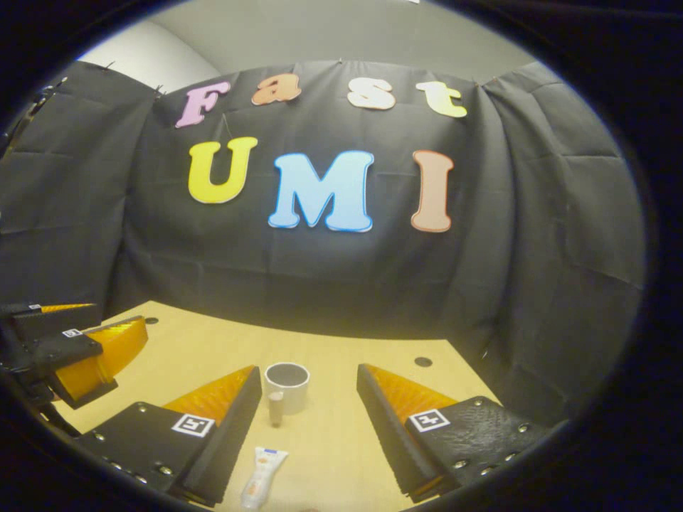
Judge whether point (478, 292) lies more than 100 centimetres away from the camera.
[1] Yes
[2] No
2
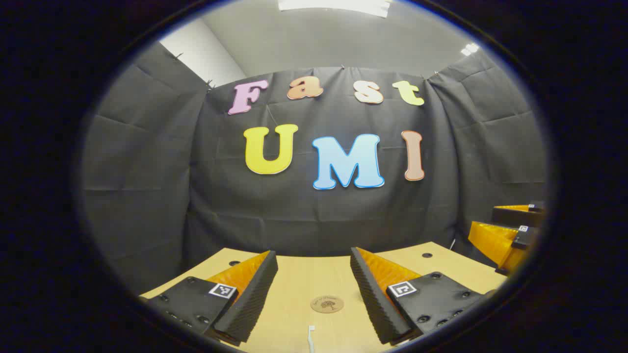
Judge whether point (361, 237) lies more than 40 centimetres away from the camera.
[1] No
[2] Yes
2
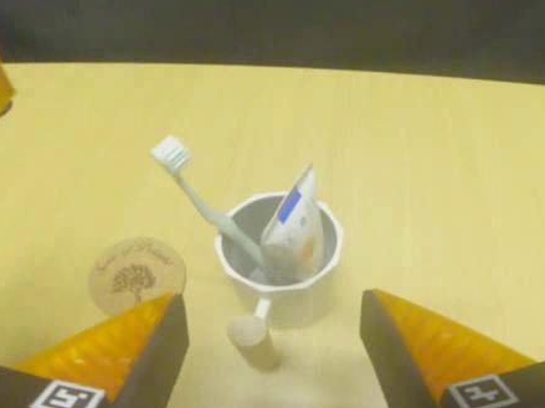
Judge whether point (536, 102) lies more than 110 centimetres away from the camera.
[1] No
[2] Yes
1
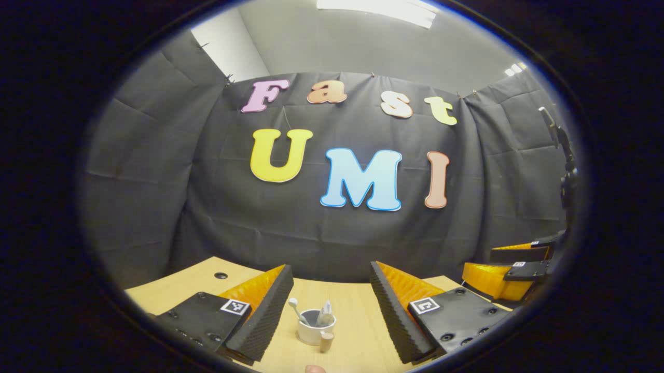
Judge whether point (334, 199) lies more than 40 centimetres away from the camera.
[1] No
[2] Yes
2
